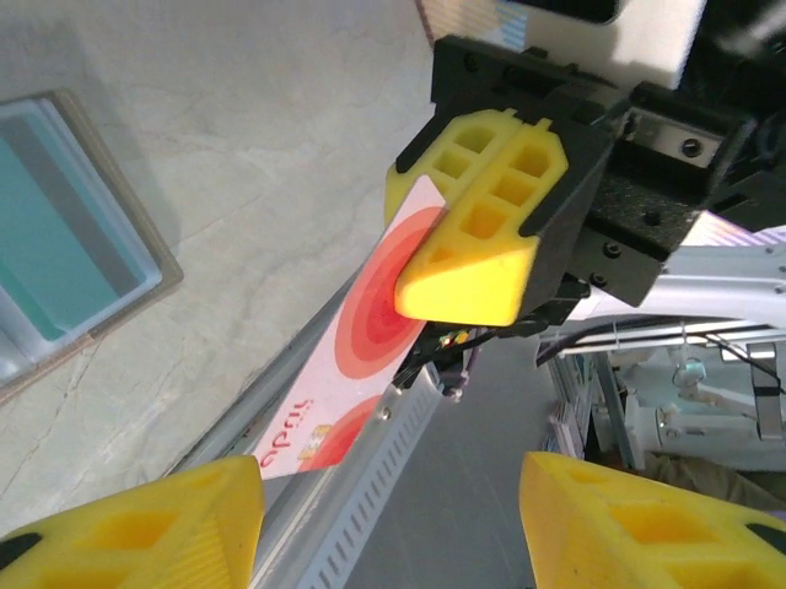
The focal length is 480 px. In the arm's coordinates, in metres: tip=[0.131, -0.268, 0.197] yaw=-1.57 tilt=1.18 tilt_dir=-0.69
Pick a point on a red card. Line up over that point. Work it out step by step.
Red card: pixel (356, 357)
Going straight down, the gripper lands: left of the image
Error right in the image ≈ 0.019 m
Error up in the image ≈ 0.030 m
Image right, in the arm's axes = (cos(yaw), sin(yaw)) = (cos(-1.57), sin(-1.57)) = (0.001, -1.000)
Image up, in the arm's axes = (-sin(yaw), cos(yaw)) = (1.000, 0.001)
Move = error right × image right + error up × image up = 0.019 × (0.001, -1.000) + 0.030 × (1.000, 0.001) = (0.030, -0.019) m
Goal = tip + move = (0.131, -0.268) + (0.030, -0.019) = (0.161, -0.287) m
Distance to move = √(0.030² + (-0.019)²) = 0.036 m
Lined up to begin with (within 0.02 m)? 0.036 ≥ 0.02, so no
